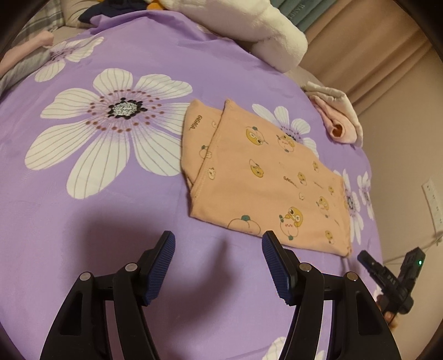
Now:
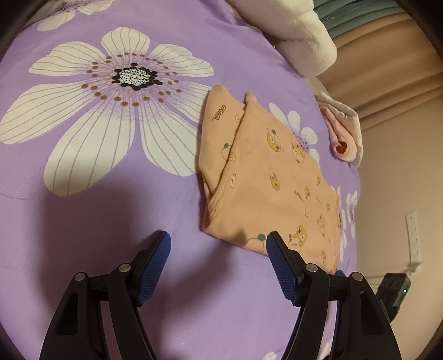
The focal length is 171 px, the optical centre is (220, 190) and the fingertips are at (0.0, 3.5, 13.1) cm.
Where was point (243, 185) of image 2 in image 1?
[222, 176]
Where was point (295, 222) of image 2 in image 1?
[285, 204]
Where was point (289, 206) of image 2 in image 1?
[277, 190]
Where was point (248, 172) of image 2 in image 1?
[226, 165]
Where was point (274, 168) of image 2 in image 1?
[256, 159]
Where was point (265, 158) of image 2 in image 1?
[245, 152]
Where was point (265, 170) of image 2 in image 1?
[245, 161]
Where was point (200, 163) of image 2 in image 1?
[182, 164]
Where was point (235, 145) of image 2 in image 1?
[211, 145]
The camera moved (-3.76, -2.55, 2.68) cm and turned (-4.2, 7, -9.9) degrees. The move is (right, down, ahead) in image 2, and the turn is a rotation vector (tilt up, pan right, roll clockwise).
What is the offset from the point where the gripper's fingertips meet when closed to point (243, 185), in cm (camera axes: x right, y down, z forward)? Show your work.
Same point in image 1: (222, 176)
Lens distortion: small
Corrected for the turn = (222, 176) rotated by (4.2, -7, 9.9) degrees = (205, 162)
Parallax in x = 205 - 243 = -38 px
Pixels from centre = 205 - 220 = -15 px
Depth = (focal length * move right - pixels from centre * move ahead) / parallax = (171 * (-3.76) - (-15) * 2.68) / (-38) = (-642.96 - (-40.2)) / (-38) = -602.76 / (-38) = 15.9 cm
Right of the camera = (x - centre x) * depth / focal length = (243 - 220) * 15.9 / 171 = 2.1 cm
Down from the camera = (y - centre y) * depth / focal length = (185 - 190) * 15.9 / 171 = -0.5 cm
From the fingertips = (right, down, depth) - fingertips = (2.1, -0.5, 15.9) - (0.0, 3.5, 13.1) = (2.1, -4.0, 2.8) cm
If I closed now, would that point be between the fingertips? no
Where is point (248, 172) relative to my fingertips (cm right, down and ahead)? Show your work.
Same point in image 1: (226, 165)
Lens distortion: small
Corrected for the turn = (226, 165) rotated by (4.2, -7, 9.9) degrees = (210, 152)
Parallax in x = 210 - 248 = -38 px
Pixels from centre = 210 - 220 = -10 px
Depth = (focal length * move right - pixels from centre * move ahead) / parallax = (171 * (-3.76) - (-10) * 2.68) / (-38) = (-642.96 - (-26.8)) / (-38) = -616.16 / (-38) = 16.2 cm
Right of the camera = (x - centre x) * depth / focal length = (248 - 220) * 16.2 / 171 = 2.7 cm
Down from the camera = (y - centre y) * depth / focal length = (172 - 190) * 16.2 / 171 = -1.7 cm
From the fingertips = (right, down, depth) - fingertips = (2.7, -1.7, 16.2) - (0.0, 3.5, 13.1) = (2.7, -5.2, 3.1) cm
If I closed now, would that point be between the fingertips? no
